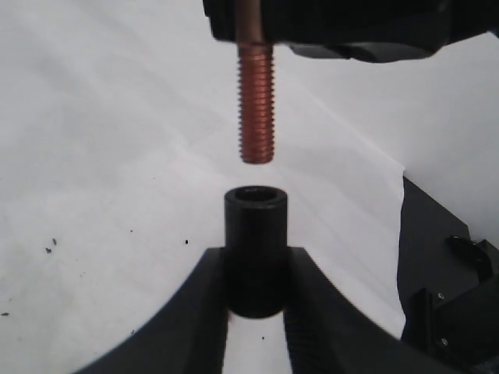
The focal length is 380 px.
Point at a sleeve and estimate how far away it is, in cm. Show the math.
Pixel: (256, 249)
Edge pixels: (256, 185), (256, 318)
Size in pixels = 318 - 185 = 133 px
Physical size ~ 3.8 cm
Distance = focal length * physical size / size in pixels = 380 * 3.8 / 133 = 10.9 cm
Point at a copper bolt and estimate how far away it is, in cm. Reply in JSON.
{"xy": [256, 109], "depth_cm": 10.1}
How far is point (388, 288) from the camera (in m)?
0.45
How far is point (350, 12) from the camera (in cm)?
10.5
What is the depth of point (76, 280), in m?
0.27
